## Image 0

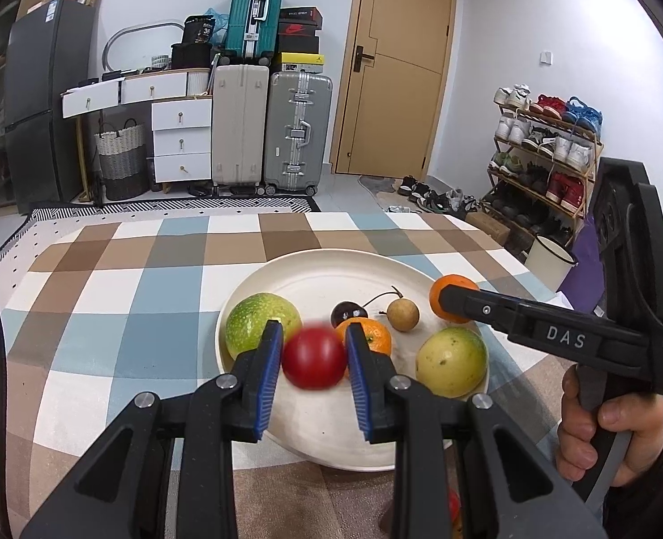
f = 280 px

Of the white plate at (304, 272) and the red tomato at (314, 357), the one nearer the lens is the red tomato.
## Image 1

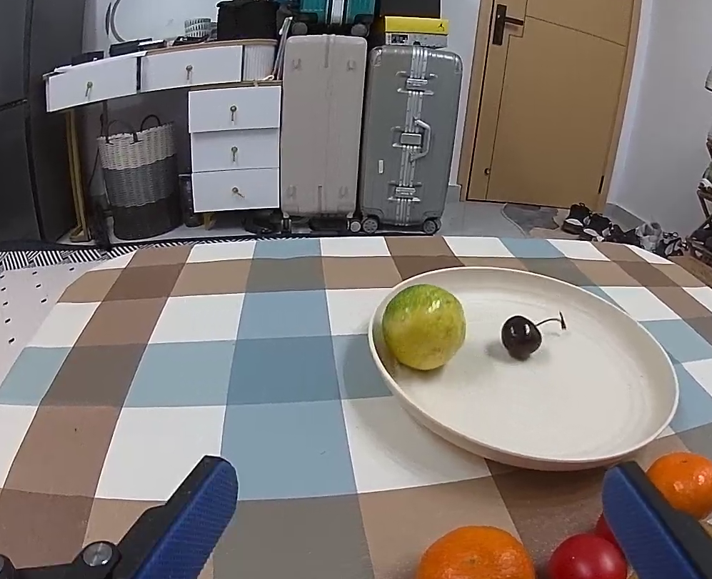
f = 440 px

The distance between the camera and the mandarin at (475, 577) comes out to 11 centimeters.
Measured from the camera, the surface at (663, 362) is 23 centimeters away.
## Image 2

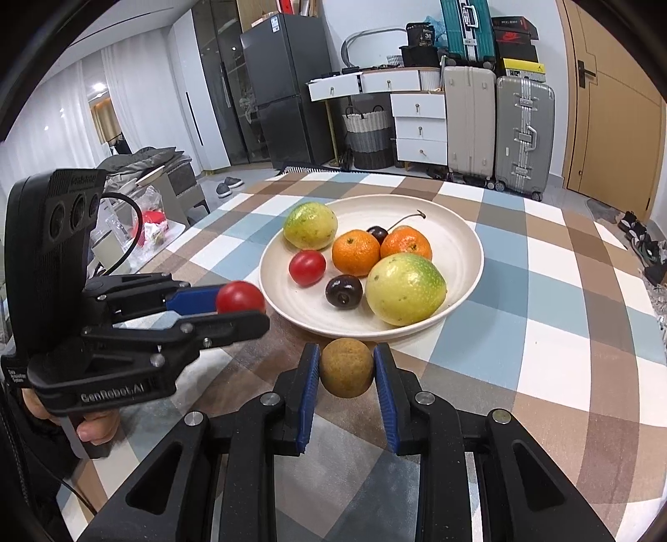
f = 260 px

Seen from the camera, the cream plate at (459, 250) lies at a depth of 22 centimeters.
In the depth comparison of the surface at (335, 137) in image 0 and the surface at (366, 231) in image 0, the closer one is the surface at (366, 231) in image 0.
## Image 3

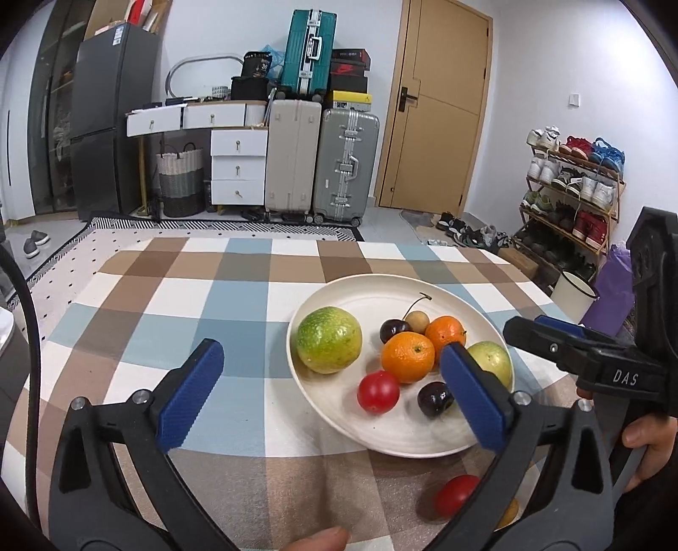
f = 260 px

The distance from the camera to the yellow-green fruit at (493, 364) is 15 centimeters.
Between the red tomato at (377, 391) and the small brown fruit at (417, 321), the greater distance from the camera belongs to the small brown fruit.
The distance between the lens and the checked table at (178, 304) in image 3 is 23 centimeters.
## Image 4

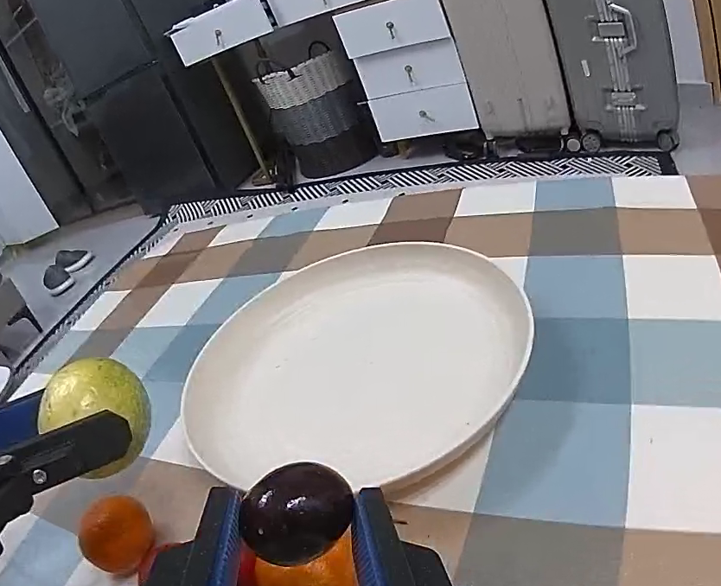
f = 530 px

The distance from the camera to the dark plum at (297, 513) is 11 centimeters.
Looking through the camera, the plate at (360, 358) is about 31 centimeters away.
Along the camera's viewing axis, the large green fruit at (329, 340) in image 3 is 16 centimeters out.
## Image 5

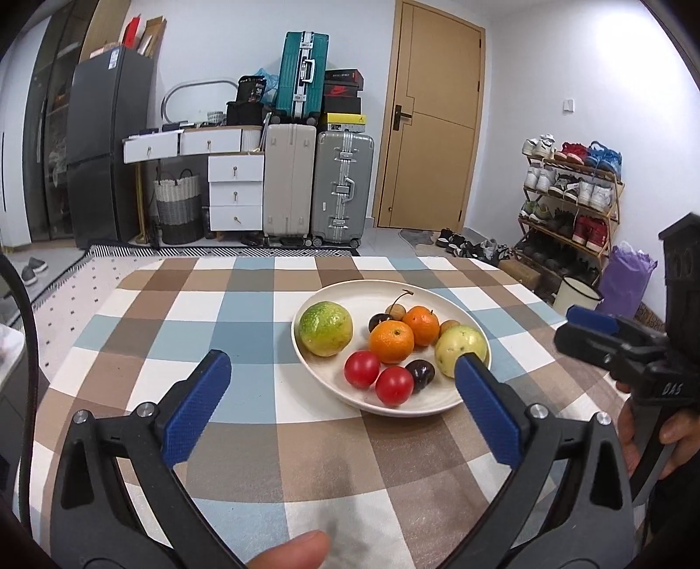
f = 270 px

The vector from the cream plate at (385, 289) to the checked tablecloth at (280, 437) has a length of 22 centimeters.
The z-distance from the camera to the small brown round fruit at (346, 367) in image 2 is 11 centimeters.
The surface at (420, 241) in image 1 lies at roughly 45 centimeters from the camera.
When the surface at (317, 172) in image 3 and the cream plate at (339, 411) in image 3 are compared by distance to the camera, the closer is the cream plate at (339, 411) in image 3.
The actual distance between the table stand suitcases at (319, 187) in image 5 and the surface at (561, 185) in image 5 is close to 148 centimeters.
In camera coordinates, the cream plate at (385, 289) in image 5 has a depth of 34 centimeters.
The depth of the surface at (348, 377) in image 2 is 11 centimeters.
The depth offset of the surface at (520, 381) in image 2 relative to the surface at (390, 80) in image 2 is -105 centimeters.
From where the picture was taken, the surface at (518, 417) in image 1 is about 22 centimeters away.
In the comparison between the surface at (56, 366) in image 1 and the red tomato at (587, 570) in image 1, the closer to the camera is the red tomato at (587, 570) in image 1.
